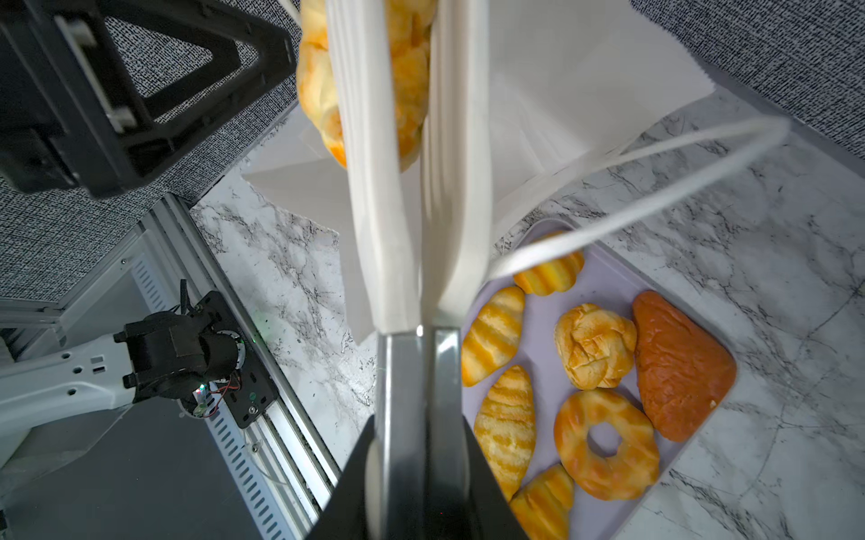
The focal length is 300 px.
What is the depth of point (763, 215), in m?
0.363
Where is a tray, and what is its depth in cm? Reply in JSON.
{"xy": [608, 285], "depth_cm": 37.9}
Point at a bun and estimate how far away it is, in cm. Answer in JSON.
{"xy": [686, 368], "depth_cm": 31.0}
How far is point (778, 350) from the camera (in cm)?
33.6
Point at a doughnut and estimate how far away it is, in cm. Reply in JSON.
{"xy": [617, 477], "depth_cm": 32.0}
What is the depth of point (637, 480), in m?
0.315
